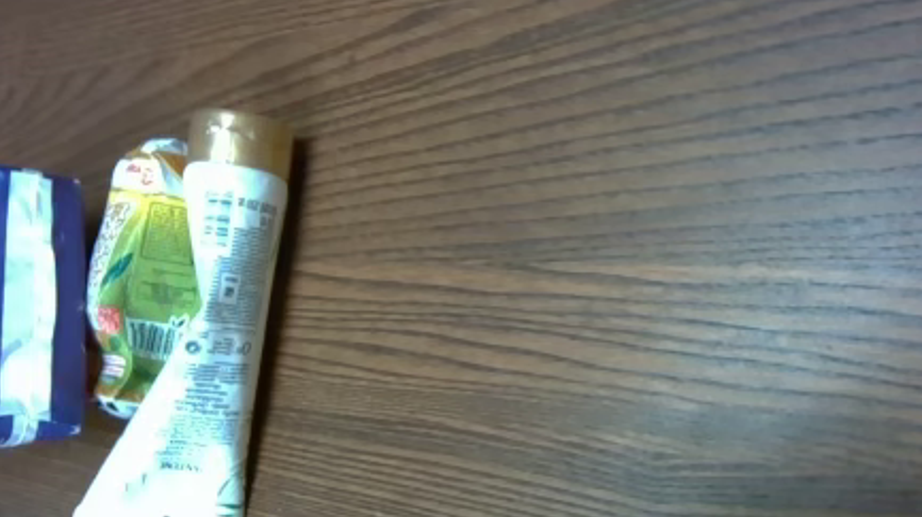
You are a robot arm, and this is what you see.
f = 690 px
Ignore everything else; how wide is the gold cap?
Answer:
2.4 centimeters
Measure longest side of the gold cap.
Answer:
4.5 centimeters
